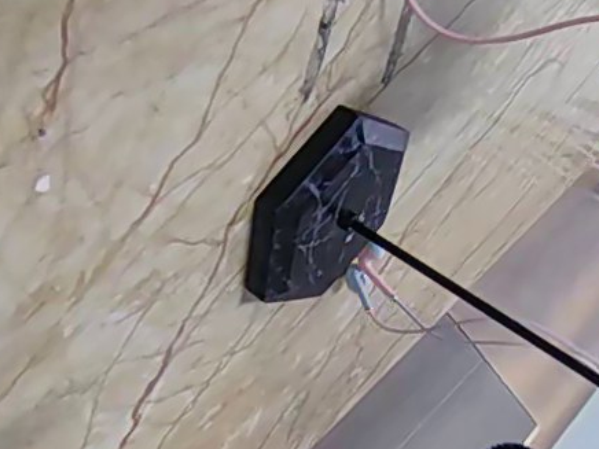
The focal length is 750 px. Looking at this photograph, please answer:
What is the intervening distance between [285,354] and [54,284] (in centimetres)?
18.7

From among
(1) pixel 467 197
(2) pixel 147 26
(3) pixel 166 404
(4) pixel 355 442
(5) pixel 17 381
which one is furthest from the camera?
(4) pixel 355 442

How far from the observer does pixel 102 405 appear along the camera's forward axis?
284 millimetres

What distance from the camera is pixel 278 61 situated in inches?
10.19

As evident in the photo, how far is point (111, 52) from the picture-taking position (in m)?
0.20

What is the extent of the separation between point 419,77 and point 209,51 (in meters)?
0.14

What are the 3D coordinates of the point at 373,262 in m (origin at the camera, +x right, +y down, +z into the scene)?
(0.042, 0.022, 0.420)

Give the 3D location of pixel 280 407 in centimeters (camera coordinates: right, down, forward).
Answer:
(-1.0, 10.8, 43.3)

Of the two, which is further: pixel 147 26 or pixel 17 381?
pixel 17 381

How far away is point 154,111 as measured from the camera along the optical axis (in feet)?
0.74

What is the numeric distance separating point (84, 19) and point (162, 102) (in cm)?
4.1

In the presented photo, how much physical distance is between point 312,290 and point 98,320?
0.12 meters

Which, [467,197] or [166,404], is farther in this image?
[467,197]

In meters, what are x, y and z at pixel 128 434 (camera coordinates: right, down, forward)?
(-0.071, 0.089, 0.311)

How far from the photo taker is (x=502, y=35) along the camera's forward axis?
0.39 metres

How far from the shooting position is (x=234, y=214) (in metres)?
0.29

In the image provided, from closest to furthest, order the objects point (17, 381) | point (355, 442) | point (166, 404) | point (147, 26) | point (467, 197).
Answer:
point (147, 26), point (17, 381), point (166, 404), point (467, 197), point (355, 442)

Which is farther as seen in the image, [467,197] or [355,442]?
[355,442]

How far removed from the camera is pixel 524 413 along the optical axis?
601mm

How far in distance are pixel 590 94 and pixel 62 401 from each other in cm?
48.0

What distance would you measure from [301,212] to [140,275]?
70mm

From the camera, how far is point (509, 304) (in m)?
0.68

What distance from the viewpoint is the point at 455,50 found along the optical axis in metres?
0.36
